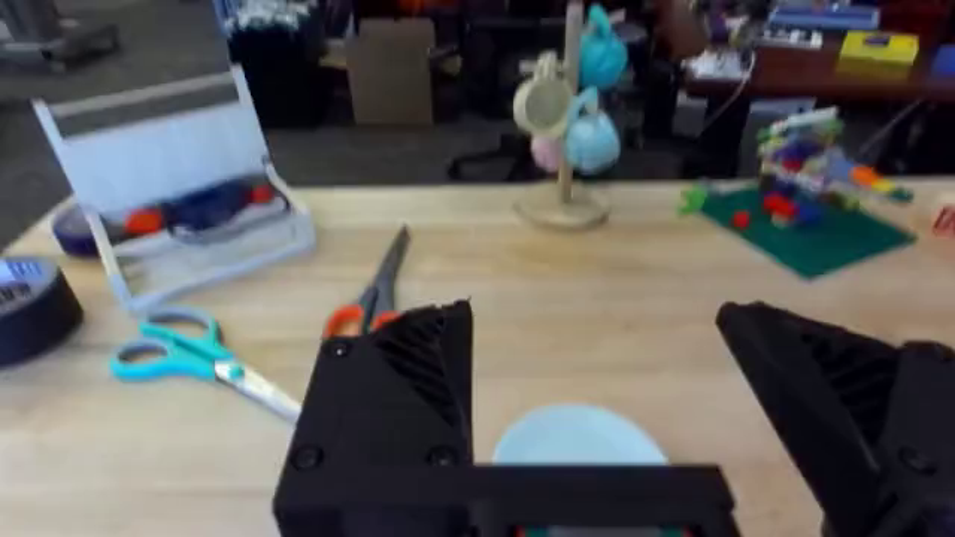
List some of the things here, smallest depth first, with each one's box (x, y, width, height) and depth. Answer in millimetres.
1. light blue plate: [492, 404, 175, 60]; 373 mm
2. black tape roll: [0, 257, 84, 108]; 442 mm
3. teal scissors: [109, 306, 192, 116]; 449 mm
4. orange-handled scissors: [324, 227, 86, 112]; 476 mm
5. blue toy teapot: [564, 87, 57, 88]; 527 mm
6. beige toy cup: [513, 52, 61, 87]; 529 mm
7. black tape roll: [52, 204, 46, 54]; 567 mm
8. blue toy teapot: [579, 4, 49, 86]; 580 mm
9. wooden mug stand: [515, 0, 95, 230]; 620 mm
10. yellow box: [840, 31, 79, 33]; 1409 mm
11. cardboard box: [345, 19, 91, 106]; 2951 mm

